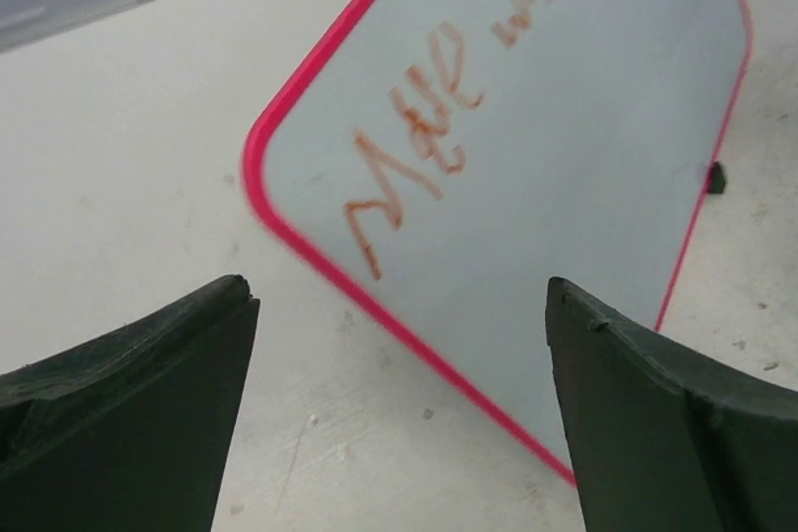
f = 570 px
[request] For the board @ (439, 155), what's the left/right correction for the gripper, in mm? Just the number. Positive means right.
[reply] 14
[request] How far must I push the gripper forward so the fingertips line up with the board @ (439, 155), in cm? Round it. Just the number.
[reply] 9
